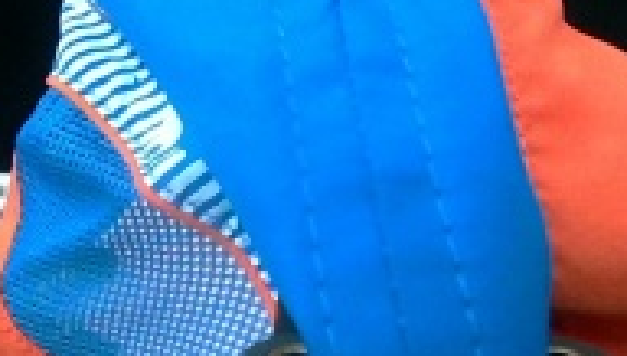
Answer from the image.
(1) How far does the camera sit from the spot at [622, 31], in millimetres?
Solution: I'd say 1745 millimetres.
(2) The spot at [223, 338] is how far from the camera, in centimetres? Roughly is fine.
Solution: 11 centimetres or so.
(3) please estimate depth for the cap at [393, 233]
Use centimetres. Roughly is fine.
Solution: The camera is 7 centimetres from the cap at [393, 233].
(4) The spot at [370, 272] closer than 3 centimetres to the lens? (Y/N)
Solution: N
